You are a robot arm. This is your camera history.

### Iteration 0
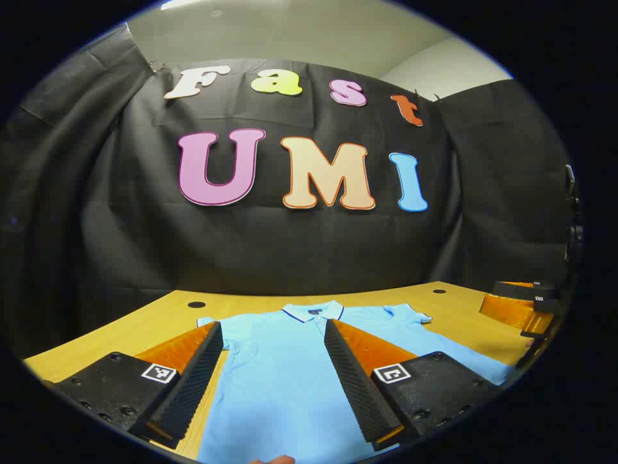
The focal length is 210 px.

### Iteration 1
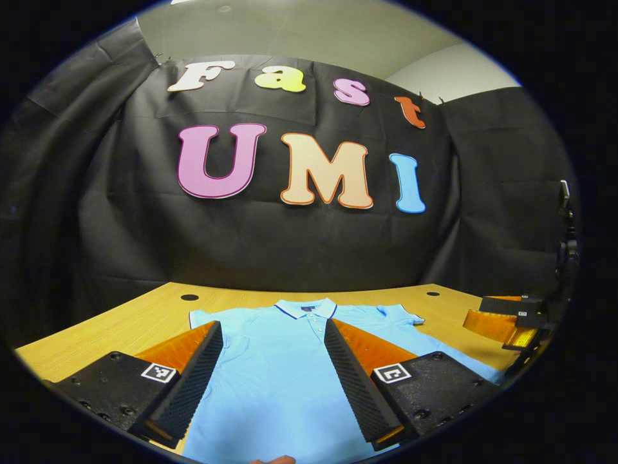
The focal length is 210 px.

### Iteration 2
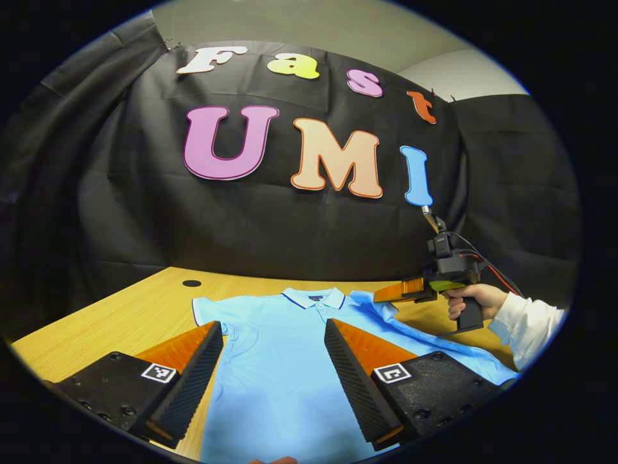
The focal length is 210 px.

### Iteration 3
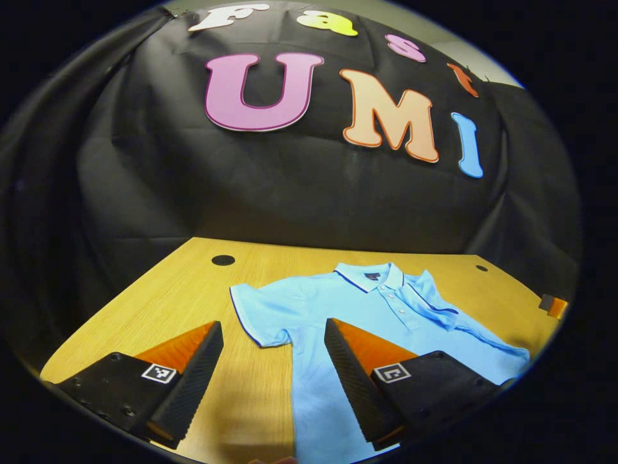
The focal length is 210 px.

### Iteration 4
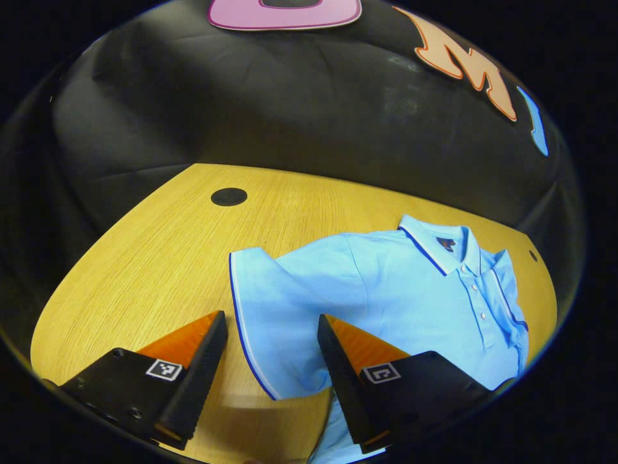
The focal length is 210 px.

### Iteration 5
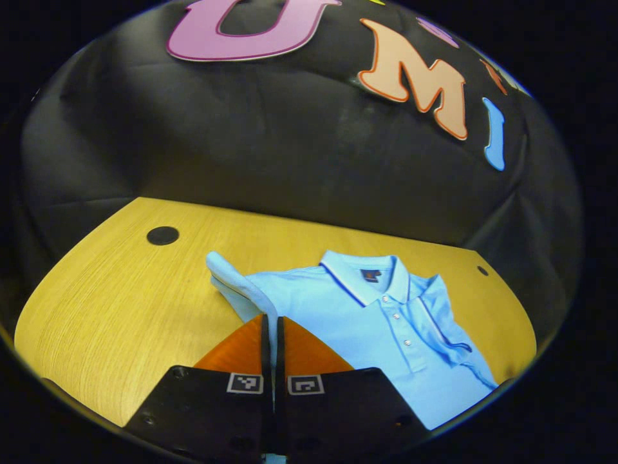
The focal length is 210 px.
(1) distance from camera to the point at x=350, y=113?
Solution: 30.7 cm
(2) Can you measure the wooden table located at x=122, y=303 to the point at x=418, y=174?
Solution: 56.6 cm
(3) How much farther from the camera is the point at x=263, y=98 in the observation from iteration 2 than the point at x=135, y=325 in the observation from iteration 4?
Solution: 47.3 cm
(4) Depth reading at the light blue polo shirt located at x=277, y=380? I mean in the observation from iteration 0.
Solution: 21.7 cm
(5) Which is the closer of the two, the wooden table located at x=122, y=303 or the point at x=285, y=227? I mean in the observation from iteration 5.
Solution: the wooden table located at x=122, y=303
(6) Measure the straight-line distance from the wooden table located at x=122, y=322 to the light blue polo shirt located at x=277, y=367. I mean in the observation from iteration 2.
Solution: 26.7 cm
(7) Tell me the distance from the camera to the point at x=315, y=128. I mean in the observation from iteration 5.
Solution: 31.8 cm
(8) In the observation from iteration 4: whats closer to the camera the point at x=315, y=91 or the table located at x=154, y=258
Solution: the table located at x=154, y=258
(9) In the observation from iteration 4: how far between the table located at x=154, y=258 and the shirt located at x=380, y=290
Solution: 23.9 cm
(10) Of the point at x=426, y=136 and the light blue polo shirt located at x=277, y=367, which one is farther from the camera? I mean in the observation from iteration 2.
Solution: the point at x=426, y=136
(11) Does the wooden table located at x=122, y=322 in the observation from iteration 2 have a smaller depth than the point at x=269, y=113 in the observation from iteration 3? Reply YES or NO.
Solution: YES
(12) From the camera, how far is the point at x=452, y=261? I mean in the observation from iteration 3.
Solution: 58.3 cm
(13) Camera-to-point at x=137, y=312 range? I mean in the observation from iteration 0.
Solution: 35.9 cm
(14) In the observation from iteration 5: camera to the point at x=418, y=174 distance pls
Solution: 39.6 cm
